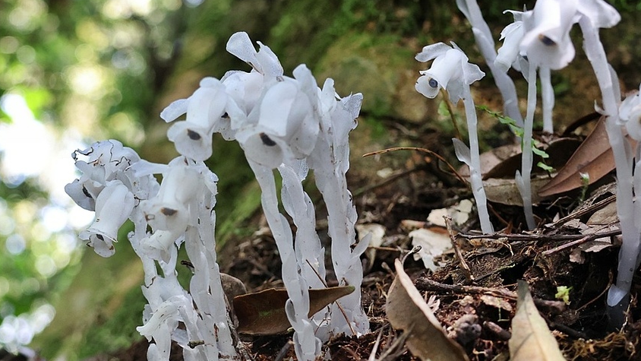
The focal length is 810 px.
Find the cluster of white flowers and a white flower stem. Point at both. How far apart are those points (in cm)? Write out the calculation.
Cluster of white flowers: pixel (190, 201), depth: about 27.6 cm
White flower stem: pixel (624, 180), depth: about 27.9 cm
Difference in the image plane: about 14.9 cm
Depth difference = 27.9 - 27.6 = 0.3 cm
Total distance = sqrt(difference in the image plane^2 + depth difference^2) = sqrt(14.9^2 + 0.3^2) = 14.9 cm
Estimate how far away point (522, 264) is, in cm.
31.5
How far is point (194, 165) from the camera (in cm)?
28.3
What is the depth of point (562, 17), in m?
0.259
